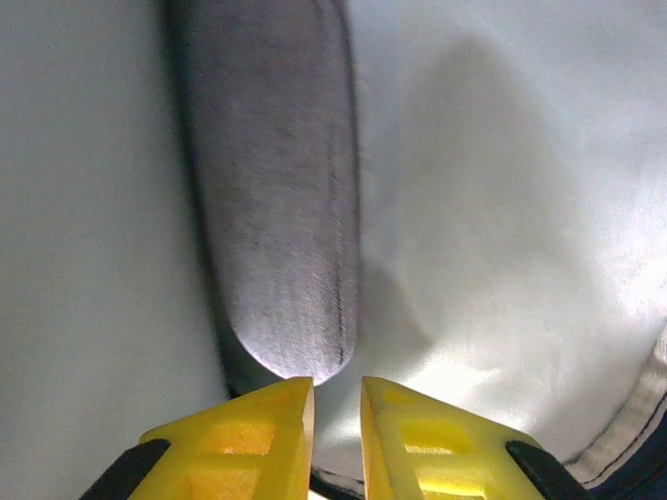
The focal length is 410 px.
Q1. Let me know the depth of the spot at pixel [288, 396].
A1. I'd say 8.0 cm.

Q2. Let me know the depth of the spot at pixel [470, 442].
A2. I'd say 6.6 cm.

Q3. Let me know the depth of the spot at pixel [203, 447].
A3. I'd say 6.5 cm.

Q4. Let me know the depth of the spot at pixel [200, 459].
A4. I'd say 5.9 cm.

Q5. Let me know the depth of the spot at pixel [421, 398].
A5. I'd say 8.0 cm.

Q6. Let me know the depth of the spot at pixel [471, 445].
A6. I'd say 6.5 cm.

